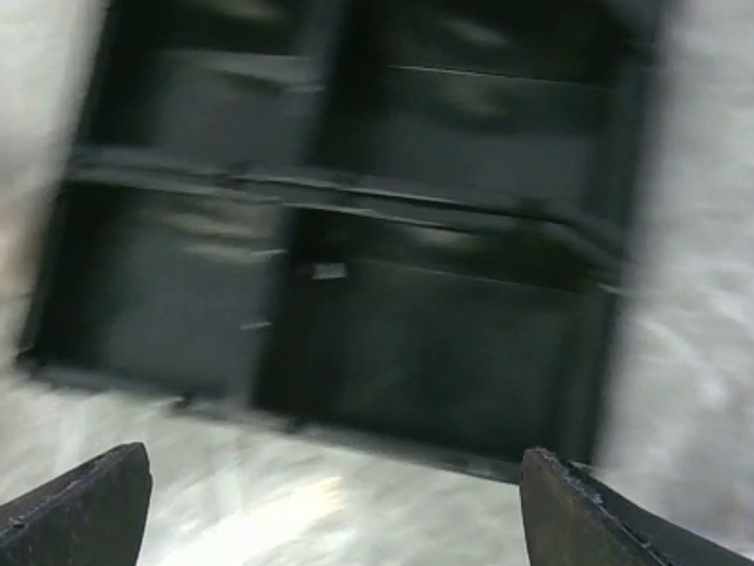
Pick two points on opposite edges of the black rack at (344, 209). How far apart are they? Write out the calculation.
True span ~ 32.8 cm
Edge pixels: (82, 115), (633, 217)
Span in the image = sqrt((633 - 82)**2 + (217 - 115)**2) = 560 px
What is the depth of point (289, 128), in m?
0.363
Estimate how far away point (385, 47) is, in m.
0.419
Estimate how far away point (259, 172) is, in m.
0.367
